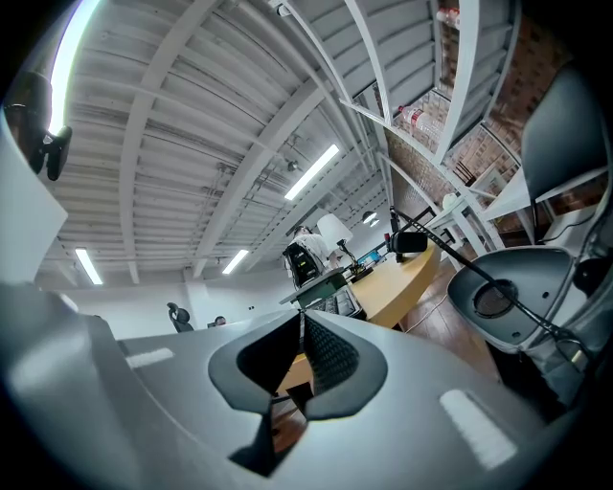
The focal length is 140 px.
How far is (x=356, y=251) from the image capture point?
5237 mm

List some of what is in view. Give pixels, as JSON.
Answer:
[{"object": "keyboard", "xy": [331, 303]}]
